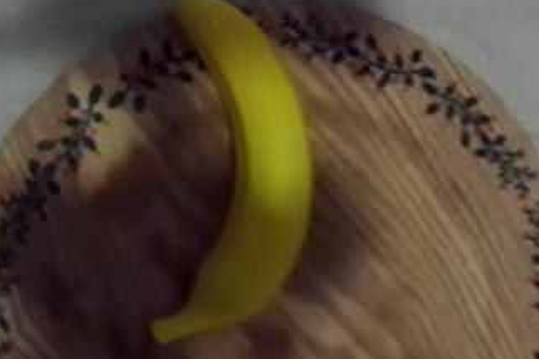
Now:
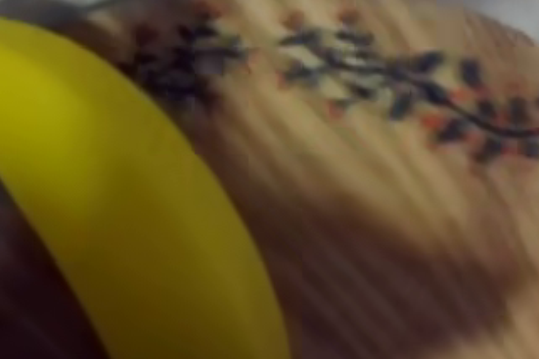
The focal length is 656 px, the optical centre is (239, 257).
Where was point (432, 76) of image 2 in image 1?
[352, 43]
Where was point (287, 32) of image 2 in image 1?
[285, 22]
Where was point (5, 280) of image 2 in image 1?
[146, 130]
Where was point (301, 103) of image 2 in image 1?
[292, 54]
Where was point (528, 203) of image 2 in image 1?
[410, 109]
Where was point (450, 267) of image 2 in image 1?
[370, 141]
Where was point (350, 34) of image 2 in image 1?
[314, 24]
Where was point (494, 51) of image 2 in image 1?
[385, 33]
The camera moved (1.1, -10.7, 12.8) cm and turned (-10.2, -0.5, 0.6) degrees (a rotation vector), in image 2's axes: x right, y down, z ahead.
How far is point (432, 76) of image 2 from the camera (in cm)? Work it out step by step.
Match in image 1: (352, 43)
Lens distortion: too large to triangulate
Estimated depth ≈ 13.3 cm
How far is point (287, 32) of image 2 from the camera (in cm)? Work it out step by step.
Match in image 1: (285, 22)
Lens distortion: too large to triangulate
Estimated depth ≈ 12.7 cm
